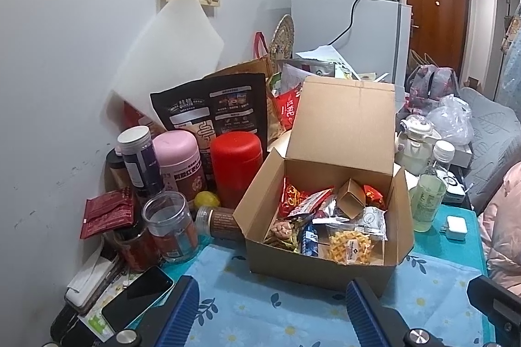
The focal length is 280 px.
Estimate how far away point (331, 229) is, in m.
0.496
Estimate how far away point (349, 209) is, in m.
0.491
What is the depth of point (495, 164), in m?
0.591
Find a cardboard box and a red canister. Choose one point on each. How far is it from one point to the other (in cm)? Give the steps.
Cardboard box: pixel (343, 136), depth ~ 57.8 cm
Red canister: pixel (236, 152), depth ~ 50.6 cm
Gap across the image ~ 22.5 cm
Depth gap = 57.8 - 50.6 = 7.2 cm
Distance = sqrt(gap across the image**2 + depth gap**2) = sqrt(22.5**2 + 7.2**2) = 23.6 cm
